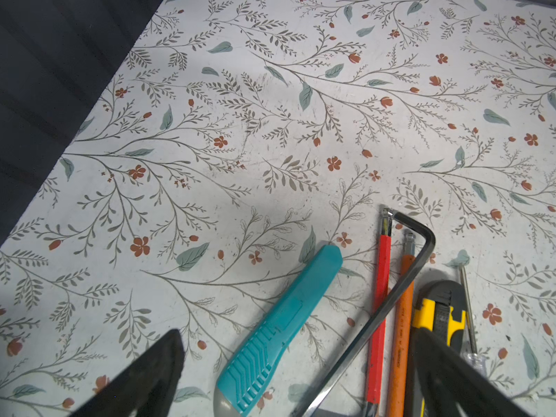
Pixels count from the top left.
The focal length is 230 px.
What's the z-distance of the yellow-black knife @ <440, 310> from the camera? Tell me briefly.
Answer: About 18.5 centimeters.
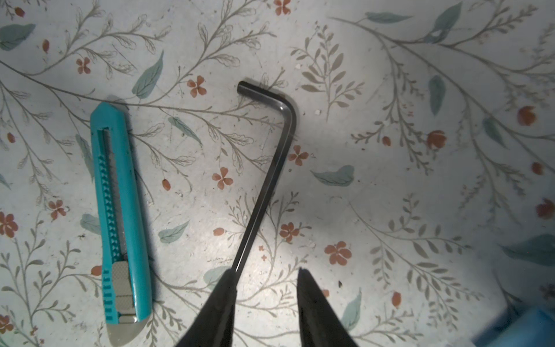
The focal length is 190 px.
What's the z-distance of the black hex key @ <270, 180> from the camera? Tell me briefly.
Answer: About 13.5 centimeters.
